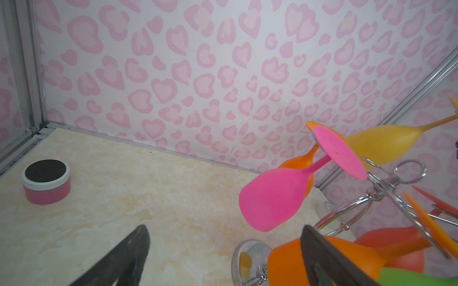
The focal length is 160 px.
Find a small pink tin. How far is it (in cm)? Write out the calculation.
Location: (45, 177)
Endpoints: (43, 160), (49, 203)
Apparent span = √((49 - 43)² + (203 - 160)²) = 43 px
Real span ≈ 8.0 cm
Depth = focal length × real span / apparent span = 160 × 8.0 / 43 = 29.8 cm
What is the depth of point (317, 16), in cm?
45.6
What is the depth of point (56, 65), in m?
0.399
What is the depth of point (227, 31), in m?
0.431
